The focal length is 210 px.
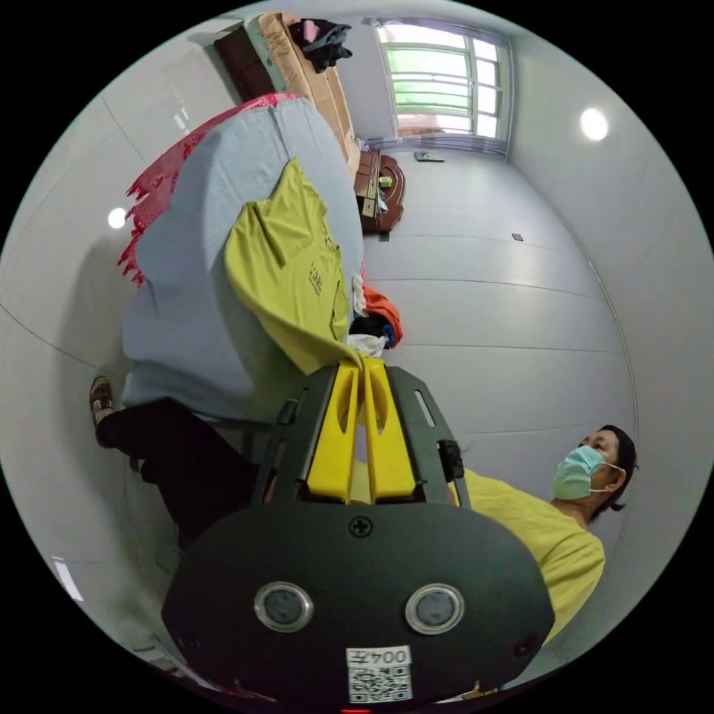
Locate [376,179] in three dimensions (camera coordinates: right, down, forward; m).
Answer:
(0.210, -2.559, 2.212)

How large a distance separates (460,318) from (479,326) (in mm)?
174

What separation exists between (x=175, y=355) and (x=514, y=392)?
1.925 m

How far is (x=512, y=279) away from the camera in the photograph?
164.0 centimetres

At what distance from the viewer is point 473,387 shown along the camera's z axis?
147.5 centimetres

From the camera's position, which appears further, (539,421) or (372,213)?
(372,213)

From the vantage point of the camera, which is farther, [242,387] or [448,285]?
[448,285]

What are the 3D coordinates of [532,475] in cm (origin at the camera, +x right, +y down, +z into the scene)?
(133.4, 86.9, 115.7)

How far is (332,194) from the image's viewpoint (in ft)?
2.714

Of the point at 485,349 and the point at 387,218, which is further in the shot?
the point at 387,218

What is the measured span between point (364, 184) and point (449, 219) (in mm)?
1180

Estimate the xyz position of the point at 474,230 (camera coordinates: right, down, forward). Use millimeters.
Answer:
(1302, -1539, 1892)

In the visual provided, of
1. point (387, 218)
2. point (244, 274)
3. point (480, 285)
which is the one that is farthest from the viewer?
point (387, 218)

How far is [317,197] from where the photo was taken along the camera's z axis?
25.05 inches

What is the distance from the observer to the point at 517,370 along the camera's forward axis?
1.422 metres

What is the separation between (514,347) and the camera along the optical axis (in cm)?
147.7

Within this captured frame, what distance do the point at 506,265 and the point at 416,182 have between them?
1922mm

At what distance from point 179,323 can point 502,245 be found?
2692 millimetres

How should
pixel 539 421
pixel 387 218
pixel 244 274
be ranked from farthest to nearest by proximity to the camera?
pixel 387 218 → pixel 539 421 → pixel 244 274

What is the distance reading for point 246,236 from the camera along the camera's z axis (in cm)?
33.9

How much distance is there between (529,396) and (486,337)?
61.2 cm

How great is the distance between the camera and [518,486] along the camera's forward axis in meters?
1.162

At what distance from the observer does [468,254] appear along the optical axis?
1.817 meters
